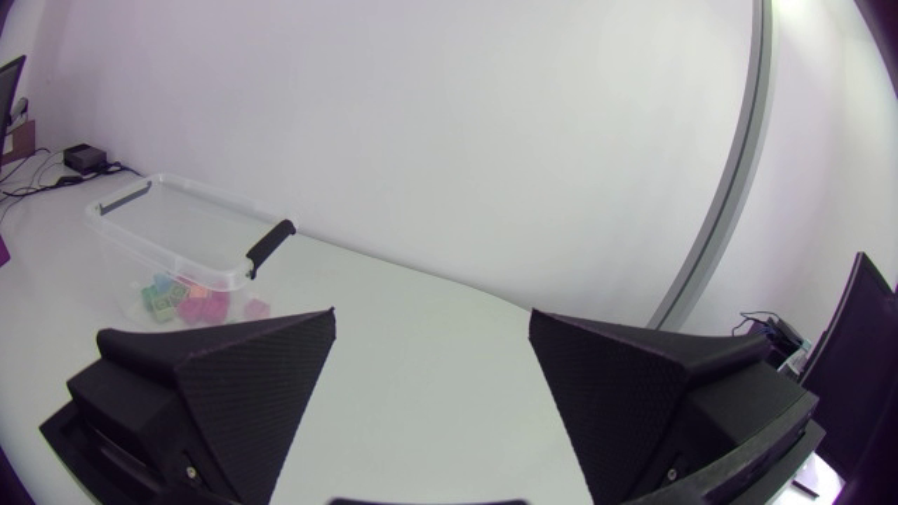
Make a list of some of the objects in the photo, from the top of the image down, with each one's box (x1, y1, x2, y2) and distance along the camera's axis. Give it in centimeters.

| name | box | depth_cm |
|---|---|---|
| green block | [167, 281, 189, 306] | 37.8 |
| pink block | [177, 297, 205, 325] | 36.1 |
| pink block | [244, 299, 271, 320] | 44.5 |
| pink block | [202, 299, 229, 325] | 39.8 |

